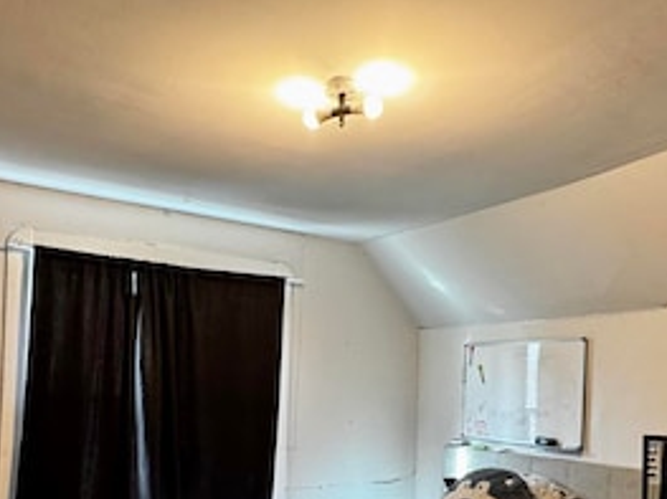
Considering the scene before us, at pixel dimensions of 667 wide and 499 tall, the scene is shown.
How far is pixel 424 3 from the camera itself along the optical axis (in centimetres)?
200

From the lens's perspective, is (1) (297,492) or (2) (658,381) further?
(1) (297,492)

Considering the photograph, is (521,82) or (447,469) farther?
(447,469)

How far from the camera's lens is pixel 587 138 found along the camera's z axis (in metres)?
2.86

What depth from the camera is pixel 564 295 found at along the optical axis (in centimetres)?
383

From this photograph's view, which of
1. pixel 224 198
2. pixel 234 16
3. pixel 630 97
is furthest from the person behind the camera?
pixel 224 198

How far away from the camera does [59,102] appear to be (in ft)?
8.84

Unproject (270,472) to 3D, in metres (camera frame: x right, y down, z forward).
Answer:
(-0.39, 1.39, 4.05)

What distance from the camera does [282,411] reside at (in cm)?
428

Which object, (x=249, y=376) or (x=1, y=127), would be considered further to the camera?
(x=249, y=376)

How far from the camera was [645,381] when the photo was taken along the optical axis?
342 cm

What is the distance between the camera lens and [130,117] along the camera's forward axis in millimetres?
2805

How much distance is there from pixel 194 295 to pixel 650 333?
98.7 inches

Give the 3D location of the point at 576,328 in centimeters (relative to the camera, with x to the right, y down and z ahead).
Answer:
(139, 47, 386)

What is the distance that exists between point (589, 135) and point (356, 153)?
0.95 metres

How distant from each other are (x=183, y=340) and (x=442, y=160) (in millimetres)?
1814

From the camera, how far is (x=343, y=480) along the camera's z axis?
445 centimetres

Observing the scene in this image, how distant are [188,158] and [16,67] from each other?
909 millimetres

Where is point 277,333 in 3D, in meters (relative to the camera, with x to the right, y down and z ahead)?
(-0.35, 0.56, 4.29)

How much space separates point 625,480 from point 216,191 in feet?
8.51

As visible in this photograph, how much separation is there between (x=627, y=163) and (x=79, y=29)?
223 cm

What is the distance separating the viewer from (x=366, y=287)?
482cm

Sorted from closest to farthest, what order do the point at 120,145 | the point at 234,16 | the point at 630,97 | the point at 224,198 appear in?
the point at 234,16 → the point at 630,97 → the point at 120,145 → the point at 224,198
